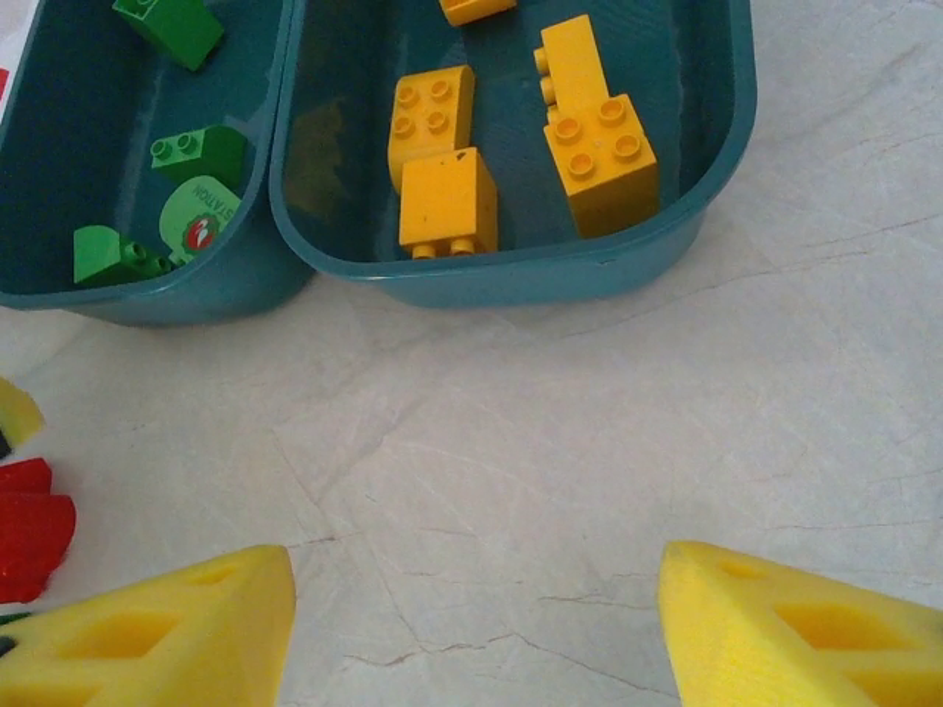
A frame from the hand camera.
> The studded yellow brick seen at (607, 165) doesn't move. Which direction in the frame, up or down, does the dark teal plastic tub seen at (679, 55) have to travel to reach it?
down
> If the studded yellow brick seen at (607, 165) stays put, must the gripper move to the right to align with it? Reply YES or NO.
YES
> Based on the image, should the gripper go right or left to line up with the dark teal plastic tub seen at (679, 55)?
right
